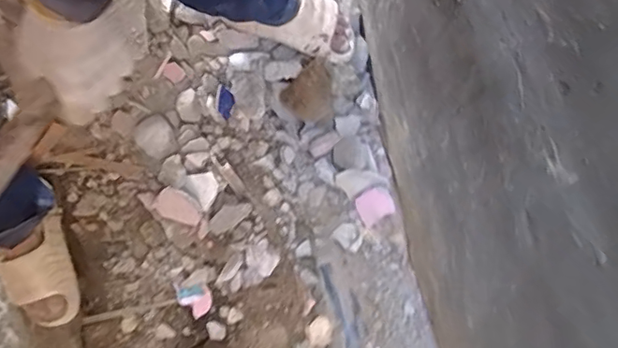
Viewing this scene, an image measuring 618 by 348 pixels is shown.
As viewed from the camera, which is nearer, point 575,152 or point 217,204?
point 575,152

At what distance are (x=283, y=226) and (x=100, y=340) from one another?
433 mm

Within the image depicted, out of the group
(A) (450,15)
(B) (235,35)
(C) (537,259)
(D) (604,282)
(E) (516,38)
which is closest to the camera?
(D) (604,282)

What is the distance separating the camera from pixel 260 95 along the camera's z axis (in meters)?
1.071

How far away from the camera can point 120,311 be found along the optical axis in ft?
3.539

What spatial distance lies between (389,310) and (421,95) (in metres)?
0.558

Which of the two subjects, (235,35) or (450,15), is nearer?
(450,15)

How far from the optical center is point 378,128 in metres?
1.158

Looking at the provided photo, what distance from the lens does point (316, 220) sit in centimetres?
118.3

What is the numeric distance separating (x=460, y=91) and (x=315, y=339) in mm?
684

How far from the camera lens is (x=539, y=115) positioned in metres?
0.479

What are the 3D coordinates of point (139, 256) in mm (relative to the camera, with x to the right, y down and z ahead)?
(-358, 175, 1118)

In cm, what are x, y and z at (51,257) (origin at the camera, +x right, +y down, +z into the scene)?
(-46.4, 15.1, 95.8)

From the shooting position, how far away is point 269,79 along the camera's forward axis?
3.477 ft

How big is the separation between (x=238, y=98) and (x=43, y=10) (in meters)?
0.588

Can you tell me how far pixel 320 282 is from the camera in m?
1.186

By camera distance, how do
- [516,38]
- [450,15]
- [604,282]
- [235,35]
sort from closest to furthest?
1. [604,282]
2. [516,38]
3. [450,15]
4. [235,35]

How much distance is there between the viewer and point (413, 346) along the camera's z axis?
1.149 m

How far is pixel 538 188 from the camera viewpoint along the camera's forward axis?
0.513 meters

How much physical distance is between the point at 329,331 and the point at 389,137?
1.433ft

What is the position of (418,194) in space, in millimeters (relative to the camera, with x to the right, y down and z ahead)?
(199, 37, 966)

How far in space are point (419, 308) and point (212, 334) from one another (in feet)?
1.484

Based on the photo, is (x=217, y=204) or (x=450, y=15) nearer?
(x=450, y=15)
